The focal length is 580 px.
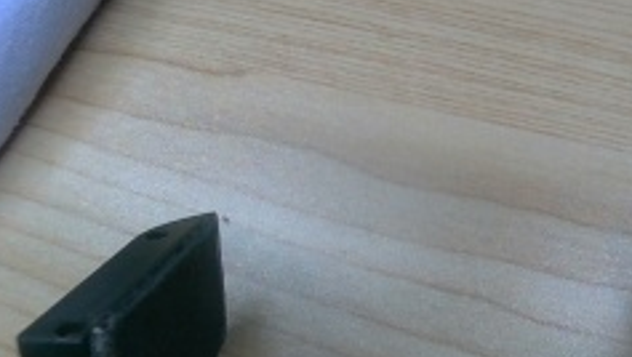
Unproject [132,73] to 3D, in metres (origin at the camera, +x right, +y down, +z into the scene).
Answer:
(-0.040, -0.023, 0.138)

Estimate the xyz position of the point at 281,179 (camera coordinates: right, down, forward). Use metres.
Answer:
(-0.006, 0.000, 0.119)

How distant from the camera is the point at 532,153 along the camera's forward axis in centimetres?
11.5

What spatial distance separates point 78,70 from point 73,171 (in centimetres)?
2.8

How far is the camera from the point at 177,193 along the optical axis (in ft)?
0.393

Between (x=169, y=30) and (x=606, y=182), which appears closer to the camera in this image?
(x=606, y=182)

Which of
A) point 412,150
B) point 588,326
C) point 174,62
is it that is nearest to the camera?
point 588,326

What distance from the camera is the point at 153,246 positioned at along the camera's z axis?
7.7 centimetres

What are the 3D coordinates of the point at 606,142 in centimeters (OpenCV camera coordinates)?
(6.0, -0.8, 11.4)

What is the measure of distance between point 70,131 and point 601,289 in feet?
0.366

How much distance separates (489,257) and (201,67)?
0.077 m

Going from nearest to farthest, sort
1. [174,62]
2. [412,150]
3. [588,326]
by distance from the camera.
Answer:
[588,326] < [412,150] < [174,62]

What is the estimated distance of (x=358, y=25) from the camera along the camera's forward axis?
13.9 centimetres

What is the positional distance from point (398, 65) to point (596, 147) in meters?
0.046

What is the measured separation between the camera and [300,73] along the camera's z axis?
0.133 m

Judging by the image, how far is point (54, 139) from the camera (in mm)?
131

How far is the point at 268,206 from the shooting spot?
116 mm

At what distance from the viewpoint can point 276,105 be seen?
12.9 centimetres

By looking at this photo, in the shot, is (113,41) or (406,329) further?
(113,41)

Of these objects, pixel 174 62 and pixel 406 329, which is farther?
pixel 174 62

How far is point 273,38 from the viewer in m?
0.140

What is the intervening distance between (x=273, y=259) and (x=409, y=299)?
0.026m
